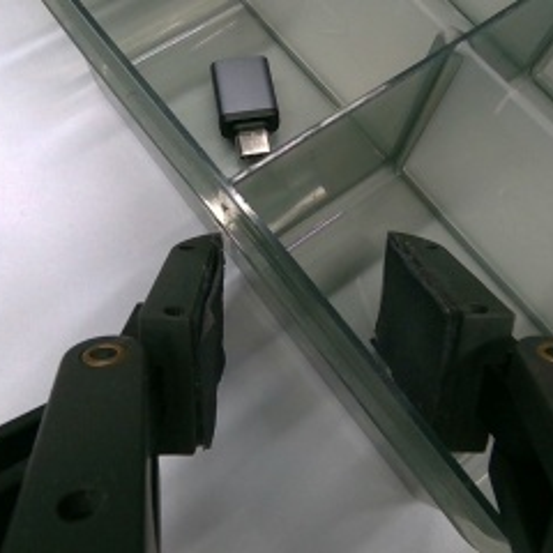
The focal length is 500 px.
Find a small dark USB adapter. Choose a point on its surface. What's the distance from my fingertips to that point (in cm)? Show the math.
Where the fingertips would meet: pixel (317, 305), depth: about 11.2 cm
Small dark USB adapter: pixel (240, 74), depth: about 12.1 cm
Ahead = object depth - fingertip depth = 12.1 - 11.2 = 0.9 cm
Right of the fingertips: about -1.8 cm
Down from the fingertips: about -5.5 cm
Total distance = sqrt(ahead^2 + right^2 + down^2) = sqrt(0.9^2 + (-1.8)^2 + (-5.5)^2) = 5.9 cm
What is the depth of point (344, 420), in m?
0.10
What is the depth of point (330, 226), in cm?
11.7
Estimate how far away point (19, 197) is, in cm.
11.8
